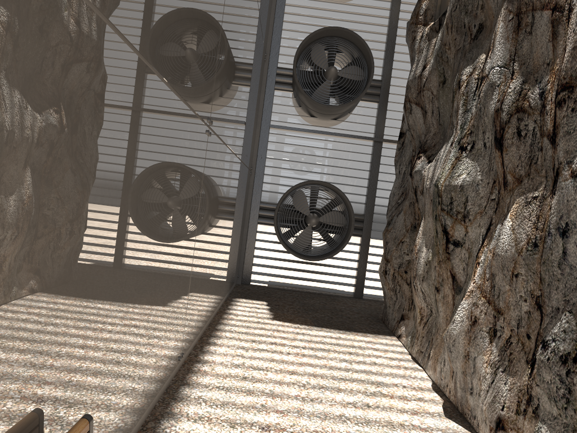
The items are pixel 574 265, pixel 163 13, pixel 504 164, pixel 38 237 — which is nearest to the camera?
pixel 38 237

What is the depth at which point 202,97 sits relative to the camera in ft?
14.8

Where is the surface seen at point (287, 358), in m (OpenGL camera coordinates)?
(-0.02, -1.73, -6.08)

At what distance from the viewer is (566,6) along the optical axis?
3.89 m

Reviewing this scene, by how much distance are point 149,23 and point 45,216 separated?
141 centimetres

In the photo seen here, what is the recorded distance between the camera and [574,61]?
11.6 ft

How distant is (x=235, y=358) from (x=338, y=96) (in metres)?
6.89

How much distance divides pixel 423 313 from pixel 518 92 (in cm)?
339

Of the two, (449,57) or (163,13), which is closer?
(163,13)

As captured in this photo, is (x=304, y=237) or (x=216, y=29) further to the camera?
(x=304, y=237)

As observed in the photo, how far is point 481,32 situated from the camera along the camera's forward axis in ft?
20.1

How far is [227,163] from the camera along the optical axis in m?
6.81

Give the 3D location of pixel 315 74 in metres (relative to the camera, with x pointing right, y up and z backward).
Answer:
(0.61, 3.17, -11.19)

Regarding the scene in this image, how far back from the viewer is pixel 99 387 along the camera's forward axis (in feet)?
8.81

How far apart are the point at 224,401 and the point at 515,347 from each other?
8.45ft

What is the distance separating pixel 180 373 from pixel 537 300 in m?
3.43

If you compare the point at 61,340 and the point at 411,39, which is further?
the point at 411,39

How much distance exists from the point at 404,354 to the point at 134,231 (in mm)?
5056

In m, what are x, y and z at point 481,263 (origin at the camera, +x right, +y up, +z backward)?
(1.91, -0.46, -4.94)

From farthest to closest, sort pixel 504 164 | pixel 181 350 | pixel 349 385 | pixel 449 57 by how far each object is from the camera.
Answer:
pixel 449 57 → pixel 349 385 → pixel 181 350 → pixel 504 164

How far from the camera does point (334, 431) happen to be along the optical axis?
4.23m

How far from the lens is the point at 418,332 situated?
6.90 metres

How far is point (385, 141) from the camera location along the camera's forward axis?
11072mm
